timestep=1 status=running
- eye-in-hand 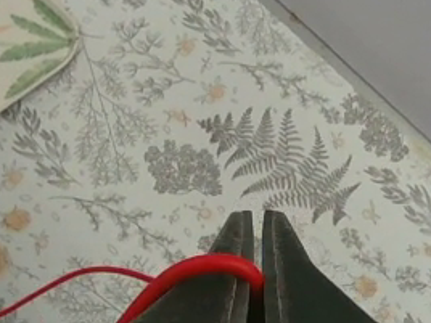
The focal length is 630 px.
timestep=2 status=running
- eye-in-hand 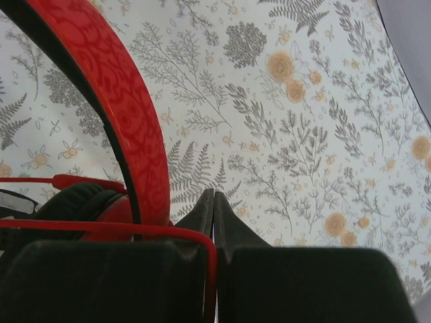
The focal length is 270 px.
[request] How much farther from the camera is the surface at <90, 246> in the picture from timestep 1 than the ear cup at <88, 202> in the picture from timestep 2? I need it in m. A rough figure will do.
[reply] 0.41 m.
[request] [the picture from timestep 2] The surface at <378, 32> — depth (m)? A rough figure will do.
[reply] 0.40 m.
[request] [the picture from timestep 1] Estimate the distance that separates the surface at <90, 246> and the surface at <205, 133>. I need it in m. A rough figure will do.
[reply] 0.14 m.
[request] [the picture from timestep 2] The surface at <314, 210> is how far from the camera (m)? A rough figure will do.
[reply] 0.41 m.
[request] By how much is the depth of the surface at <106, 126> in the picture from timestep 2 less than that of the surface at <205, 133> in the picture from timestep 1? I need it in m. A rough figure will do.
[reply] 0.49 m.
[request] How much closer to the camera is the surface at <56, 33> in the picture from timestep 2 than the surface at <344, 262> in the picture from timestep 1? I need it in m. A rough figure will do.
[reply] 0.46 m.
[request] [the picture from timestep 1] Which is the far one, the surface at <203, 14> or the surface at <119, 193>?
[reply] The surface at <203, 14>.
